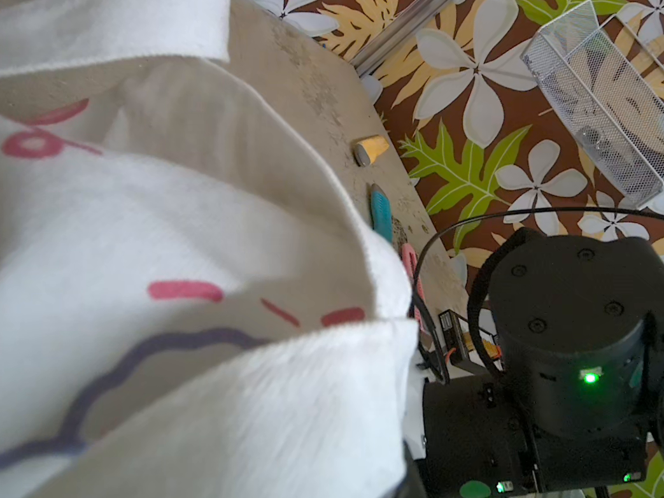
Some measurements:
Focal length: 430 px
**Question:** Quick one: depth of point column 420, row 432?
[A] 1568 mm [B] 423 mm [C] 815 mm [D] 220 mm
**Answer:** D

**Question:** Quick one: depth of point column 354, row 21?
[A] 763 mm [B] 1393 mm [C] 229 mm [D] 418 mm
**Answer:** A

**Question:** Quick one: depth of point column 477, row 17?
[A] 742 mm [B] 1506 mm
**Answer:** A

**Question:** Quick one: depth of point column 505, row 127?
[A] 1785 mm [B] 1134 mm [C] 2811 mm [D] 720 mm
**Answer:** D

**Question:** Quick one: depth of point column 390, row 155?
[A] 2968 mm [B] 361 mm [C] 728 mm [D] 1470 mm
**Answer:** C

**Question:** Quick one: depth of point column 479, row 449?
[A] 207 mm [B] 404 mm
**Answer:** A

